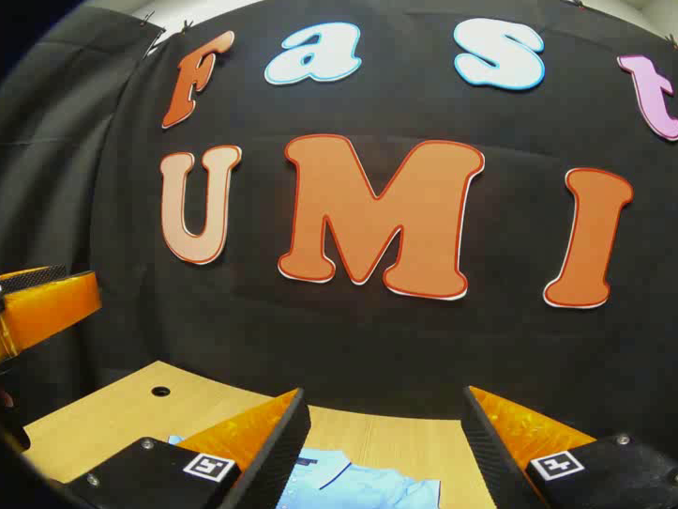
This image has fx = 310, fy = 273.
Guess how far the spot at pixel [409, 401] is from the lens. Measure in m.
Answer:
0.557
Work out how far the spot at pixel [409, 401] is from the spot at pixel [142, 360]. Measure in m.
Answer:
0.737
Tell me how much more distant the spot at pixel [241, 224] is than the spot at pixel [387, 279]. Measure in m.
Answer:
0.079
Check which of the spot at pixel [142, 360] and the spot at pixel [303, 109] is farther from the camera.
Answer:
spot at pixel [142, 360]
